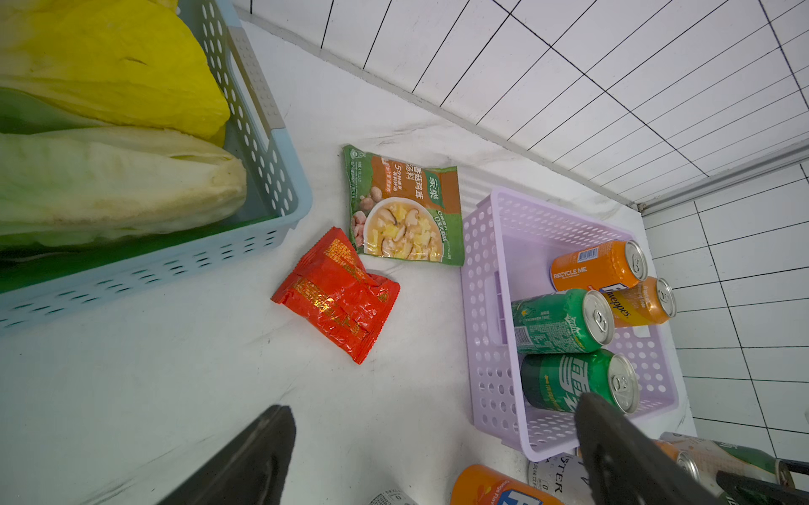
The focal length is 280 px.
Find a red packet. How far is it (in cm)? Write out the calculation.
Location: (337, 297)
Edge pixels: (300, 260), (384, 322)
Size in pixels = sqrt((384 - 300)**2 + (322 - 260)**2) = 104 px
Real size ~ 9.9 cm
Depth = focal length * real size / size in pixels = 280 * 9.9 / 104 = 26.7 cm
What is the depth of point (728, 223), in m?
0.61
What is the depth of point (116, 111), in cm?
17.0
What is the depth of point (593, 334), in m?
0.28
